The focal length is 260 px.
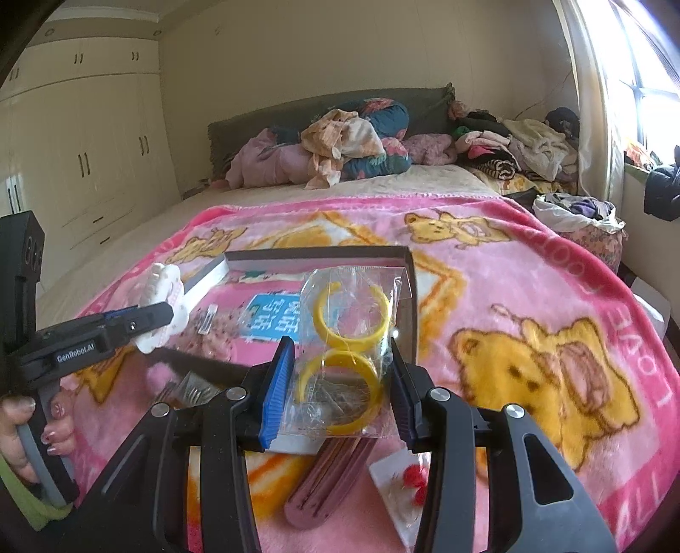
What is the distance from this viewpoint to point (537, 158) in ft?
3.509

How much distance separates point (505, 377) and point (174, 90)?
3421 mm

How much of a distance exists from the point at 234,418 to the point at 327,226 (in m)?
0.515

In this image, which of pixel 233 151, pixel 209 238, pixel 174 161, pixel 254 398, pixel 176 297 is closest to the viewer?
pixel 254 398

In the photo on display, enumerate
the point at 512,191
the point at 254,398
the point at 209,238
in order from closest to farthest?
the point at 254,398 → the point at 209,238 → the point at 512,191

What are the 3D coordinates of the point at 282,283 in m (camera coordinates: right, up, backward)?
(-0.079, -0.006, -0.365)

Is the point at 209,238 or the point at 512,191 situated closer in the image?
the point at 209,238

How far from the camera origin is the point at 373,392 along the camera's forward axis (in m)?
0.098

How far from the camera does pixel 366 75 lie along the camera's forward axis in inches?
66.98

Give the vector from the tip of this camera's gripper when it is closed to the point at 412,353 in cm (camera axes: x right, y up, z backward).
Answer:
(5.4, -1.8, -5.1)

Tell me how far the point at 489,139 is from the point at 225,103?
2348 millimetres

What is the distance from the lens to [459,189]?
0.829 metres

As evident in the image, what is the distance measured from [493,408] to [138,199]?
294.9cm

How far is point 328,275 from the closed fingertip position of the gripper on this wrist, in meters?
0.039

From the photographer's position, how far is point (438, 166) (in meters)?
1.362

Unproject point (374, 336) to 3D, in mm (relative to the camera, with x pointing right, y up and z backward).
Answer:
(15, -24, -109)

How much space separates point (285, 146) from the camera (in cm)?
124.7

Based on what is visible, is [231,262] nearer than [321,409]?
No

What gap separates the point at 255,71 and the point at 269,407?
107.47 inches

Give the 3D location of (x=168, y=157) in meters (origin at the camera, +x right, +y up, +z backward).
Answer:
(-1.951, 1.402, -2.286)

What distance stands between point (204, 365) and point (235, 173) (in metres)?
1.654

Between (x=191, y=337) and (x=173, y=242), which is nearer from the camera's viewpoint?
(x=191, y=337)

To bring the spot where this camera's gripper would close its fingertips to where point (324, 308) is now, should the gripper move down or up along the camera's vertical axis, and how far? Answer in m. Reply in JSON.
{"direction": "up", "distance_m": 0.023}

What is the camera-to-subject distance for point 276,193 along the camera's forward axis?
3.707 feet

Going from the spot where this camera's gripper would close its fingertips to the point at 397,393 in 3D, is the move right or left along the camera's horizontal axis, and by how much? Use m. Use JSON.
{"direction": "right", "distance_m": 0.021}

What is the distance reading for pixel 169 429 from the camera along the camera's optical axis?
5.6cm

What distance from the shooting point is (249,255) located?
408 mm
